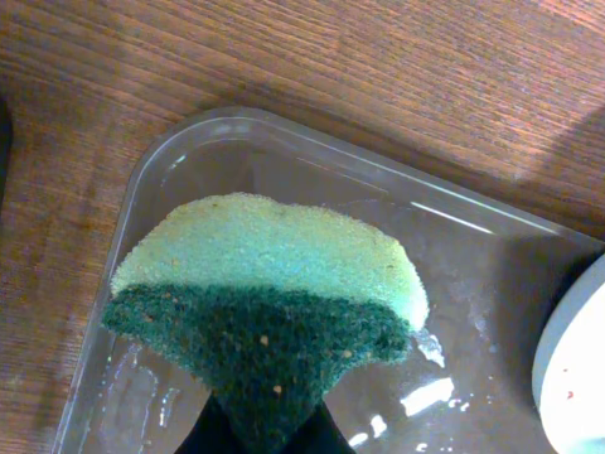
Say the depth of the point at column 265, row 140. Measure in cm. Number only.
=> 19.0
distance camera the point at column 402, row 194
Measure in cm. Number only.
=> 21.4
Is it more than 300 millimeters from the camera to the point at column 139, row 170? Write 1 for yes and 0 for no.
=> 0
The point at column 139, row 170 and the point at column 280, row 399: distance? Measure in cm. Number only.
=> 13.0
